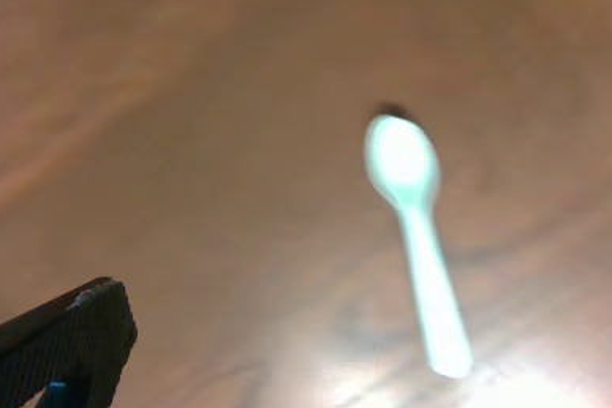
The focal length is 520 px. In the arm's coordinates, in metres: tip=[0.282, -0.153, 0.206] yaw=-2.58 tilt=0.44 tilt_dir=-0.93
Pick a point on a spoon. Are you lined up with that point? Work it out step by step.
Spoon: at (402, 166)
Going straight down, the gripper lands at: (384, 198)
Offset right in the picture ≈ 0.011 m
Offset up in the picture ≈ 0.020 m
Picture right, in the arm's axes = (cos(yaw), sin(yaw)) = (cos(-2.58), sin(-2.58)) = (-0.846, -0.533)
Picture up, in the arm's axes = (-sin(yaw), cos(yaw)) = (0.533, -0.846)
Move = offset right × picture right + offset up × picture up = 0.011 × (-0.846, -0.533) + 0.020 × (0.533, -0.846) = (0.001, -0.023) m
New position = tip + move = (0.282, -0.153) + (0.001, -0.023) = (0.283, -0.176) m
Distance to move = √(0.001² + (-0.023)²) = 0.023 m
Lined up (within 0.02 m)? 0.023 ≥ 0.02, so no
